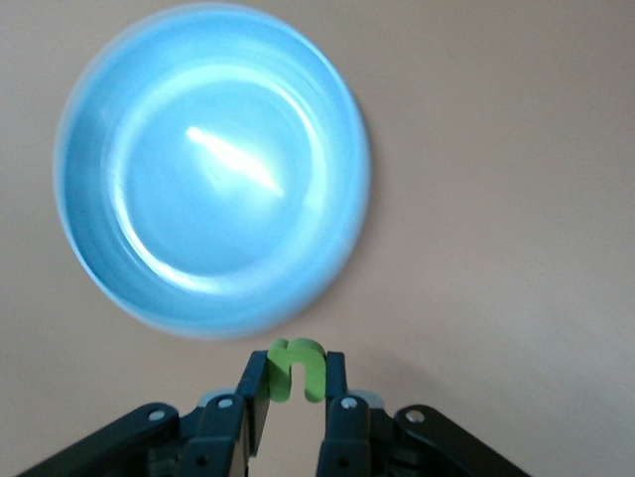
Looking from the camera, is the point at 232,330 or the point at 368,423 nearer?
the point at 368,423

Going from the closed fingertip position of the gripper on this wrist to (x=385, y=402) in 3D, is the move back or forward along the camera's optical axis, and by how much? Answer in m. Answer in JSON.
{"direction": "forward", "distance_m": 0.075}

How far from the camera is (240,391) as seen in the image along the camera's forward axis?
128 mm

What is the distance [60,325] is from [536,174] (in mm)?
333

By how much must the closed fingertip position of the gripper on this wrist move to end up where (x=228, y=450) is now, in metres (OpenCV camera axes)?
(-0.011, -0.014, -0.076)

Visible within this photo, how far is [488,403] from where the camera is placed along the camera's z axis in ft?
0.757

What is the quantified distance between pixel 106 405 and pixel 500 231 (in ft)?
0.940

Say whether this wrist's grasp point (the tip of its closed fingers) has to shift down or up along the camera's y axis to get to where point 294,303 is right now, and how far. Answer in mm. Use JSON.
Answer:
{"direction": "up", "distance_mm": 26}

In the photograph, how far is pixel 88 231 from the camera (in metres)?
0.251

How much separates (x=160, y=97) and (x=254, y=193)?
0.302 feet

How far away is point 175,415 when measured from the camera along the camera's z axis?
0.363 ft

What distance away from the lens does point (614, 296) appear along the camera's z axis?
0.728ft

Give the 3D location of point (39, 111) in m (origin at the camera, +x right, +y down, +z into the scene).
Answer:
(-0.205, -0.095, 0.277)

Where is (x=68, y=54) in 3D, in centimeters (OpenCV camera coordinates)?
(-18.1, -13.6, 27.4)

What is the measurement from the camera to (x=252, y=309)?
0.234 m

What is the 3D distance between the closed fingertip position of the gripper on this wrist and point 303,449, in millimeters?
108

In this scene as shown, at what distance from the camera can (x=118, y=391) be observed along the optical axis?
264 mm

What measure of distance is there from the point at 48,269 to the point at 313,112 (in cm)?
21.9

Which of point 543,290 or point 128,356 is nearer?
point 543,290

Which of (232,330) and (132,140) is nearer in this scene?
(232,330)

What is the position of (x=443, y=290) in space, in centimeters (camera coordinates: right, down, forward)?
(7.5, 2.9, 23.5)

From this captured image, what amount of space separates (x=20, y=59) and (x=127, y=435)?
0.308 m

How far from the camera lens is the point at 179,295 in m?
0.247

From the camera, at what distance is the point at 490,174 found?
9.16 inches
